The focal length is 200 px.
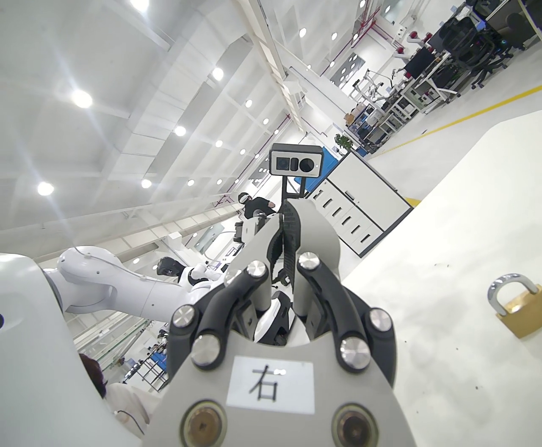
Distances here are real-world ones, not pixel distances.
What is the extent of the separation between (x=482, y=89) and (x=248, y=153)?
5.311 metres

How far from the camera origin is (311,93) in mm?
4943

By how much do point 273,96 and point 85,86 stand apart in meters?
4.204

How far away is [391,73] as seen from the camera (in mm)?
5495

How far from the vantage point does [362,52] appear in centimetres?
578.4

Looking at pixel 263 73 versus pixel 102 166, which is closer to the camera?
pixel 102 166

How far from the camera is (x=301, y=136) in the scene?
624.1 centimetres

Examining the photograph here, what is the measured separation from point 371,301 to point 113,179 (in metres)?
4.373

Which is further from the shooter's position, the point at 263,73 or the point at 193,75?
the point at 263,73

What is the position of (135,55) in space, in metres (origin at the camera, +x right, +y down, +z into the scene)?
(-1.817, -2.025, 2.401)

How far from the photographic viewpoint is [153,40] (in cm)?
234.6

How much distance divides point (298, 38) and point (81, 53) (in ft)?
13.510

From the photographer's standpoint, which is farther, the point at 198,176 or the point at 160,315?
the point at 198,176

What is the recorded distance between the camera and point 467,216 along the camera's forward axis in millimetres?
326

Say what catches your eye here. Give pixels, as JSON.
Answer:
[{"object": "chromed shackle", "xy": [506, 280]}]

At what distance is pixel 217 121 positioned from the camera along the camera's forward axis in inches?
176.89

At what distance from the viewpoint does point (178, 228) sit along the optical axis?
5.747 m

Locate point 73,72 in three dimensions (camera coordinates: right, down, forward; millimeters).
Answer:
(-2342, -1615, 2041)
